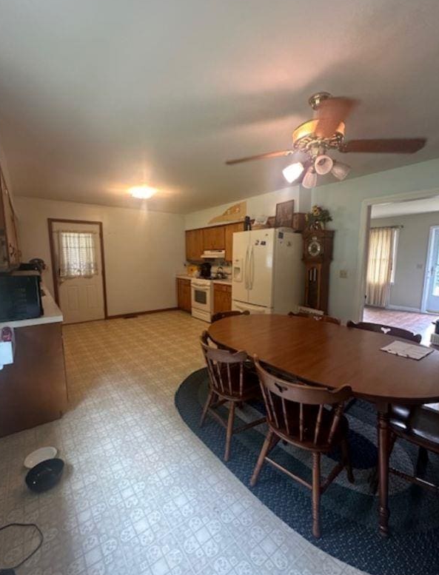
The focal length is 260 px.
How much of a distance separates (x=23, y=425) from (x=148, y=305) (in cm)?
410

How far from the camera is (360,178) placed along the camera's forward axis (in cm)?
348

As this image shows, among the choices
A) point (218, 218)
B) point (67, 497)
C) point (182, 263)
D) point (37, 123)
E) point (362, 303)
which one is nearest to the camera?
point (67, 497)

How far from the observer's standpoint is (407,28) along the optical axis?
1209 millimetres

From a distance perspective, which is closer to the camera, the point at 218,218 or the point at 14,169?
the point at 14,169

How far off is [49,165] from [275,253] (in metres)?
3.02

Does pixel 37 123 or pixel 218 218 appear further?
pixel 218 218

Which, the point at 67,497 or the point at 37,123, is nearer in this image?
the point at 67,497

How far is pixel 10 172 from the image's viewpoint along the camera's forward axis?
314cm

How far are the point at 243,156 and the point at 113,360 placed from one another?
119 inches

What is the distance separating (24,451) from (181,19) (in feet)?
9.34

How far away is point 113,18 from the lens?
116 centimetres

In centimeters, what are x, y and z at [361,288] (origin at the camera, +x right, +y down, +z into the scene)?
(197, 2, 357)

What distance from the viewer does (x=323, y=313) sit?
3.89 m

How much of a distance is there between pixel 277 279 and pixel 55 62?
10.4 feet

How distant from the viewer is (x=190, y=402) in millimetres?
2476

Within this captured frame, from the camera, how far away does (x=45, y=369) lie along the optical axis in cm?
220

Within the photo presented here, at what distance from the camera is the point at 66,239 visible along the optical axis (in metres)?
5.02

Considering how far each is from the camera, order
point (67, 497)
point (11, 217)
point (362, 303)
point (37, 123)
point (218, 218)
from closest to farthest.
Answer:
point (67, 497) → point (37, 123) → point (11, 217) → point (362, 303) → point (218, 218)

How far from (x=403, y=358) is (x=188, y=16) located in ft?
7.15

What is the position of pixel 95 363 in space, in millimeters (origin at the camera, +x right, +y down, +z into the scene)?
(-1645, 1009, 3352)

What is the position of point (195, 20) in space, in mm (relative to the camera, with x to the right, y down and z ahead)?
(-113, -1228, 1174)

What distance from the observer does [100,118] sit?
197 centimetres
